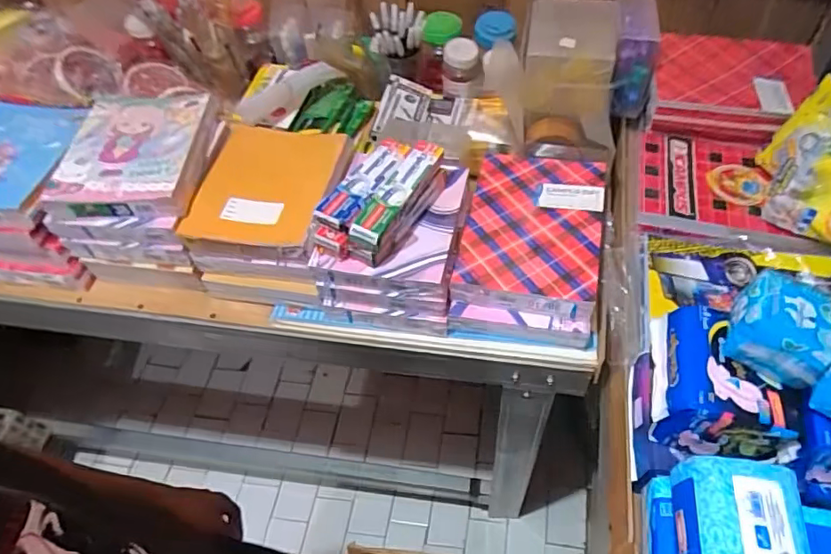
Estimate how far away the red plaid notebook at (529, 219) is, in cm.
71.1
